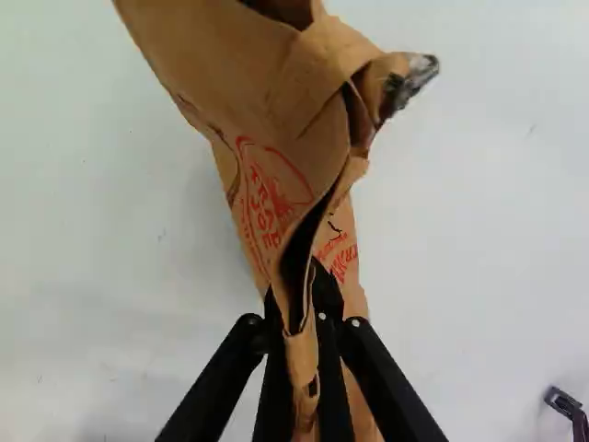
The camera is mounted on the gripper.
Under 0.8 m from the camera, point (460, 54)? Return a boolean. True
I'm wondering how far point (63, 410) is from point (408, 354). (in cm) About 73.0 cm
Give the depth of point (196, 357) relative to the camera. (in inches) About 17.0 in
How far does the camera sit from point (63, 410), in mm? About 405 mm
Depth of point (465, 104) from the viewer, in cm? About 45.2 cm
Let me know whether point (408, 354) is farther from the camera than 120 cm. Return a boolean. False
